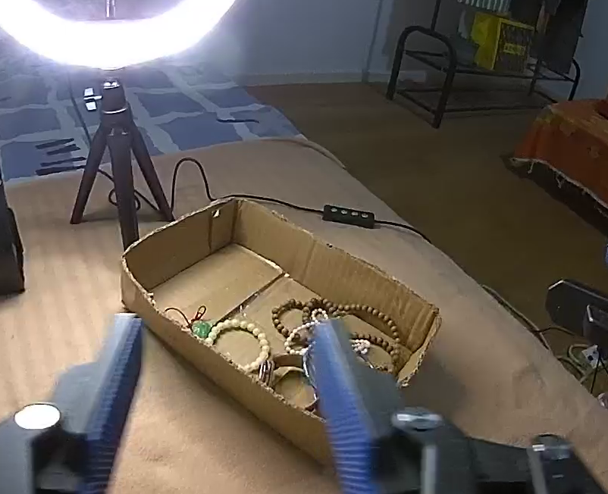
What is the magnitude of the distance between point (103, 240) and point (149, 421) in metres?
0.244

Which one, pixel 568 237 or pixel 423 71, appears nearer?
pixel 568 237

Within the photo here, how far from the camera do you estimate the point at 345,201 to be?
665mm

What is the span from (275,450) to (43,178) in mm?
486

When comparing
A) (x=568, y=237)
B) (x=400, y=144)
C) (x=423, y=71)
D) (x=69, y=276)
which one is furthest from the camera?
(x=423, y=71)

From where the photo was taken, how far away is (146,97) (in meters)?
0.881

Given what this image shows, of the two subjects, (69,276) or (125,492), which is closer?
(125,492)

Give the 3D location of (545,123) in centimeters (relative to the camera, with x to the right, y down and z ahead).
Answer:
(92.0, -43.1, 154.0)

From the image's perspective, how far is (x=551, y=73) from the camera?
8.629 ft

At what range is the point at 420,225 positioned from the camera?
1.284 m

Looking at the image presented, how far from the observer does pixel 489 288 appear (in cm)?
111.2

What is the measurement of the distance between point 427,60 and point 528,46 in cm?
73.8

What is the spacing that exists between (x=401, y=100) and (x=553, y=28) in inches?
40.77

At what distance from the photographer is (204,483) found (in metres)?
0.309

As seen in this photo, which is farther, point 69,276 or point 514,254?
point 514,254

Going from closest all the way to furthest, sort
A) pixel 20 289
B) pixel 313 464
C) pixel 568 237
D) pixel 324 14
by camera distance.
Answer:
pixel 313 464 < pixel 20 289 < pixel 568 237 < pixel 324 14

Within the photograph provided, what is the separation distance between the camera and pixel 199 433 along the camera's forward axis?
0.341 meters

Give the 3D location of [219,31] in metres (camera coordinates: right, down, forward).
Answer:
(-0.316, -0.856, 1.696)

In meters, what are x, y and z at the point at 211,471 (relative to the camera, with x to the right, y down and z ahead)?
(-0.063, 0.171, 0.319)

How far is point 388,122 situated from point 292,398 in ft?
5.415

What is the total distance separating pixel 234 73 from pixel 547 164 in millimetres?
1323

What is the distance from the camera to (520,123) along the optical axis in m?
2.247

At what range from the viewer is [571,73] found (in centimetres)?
257.0
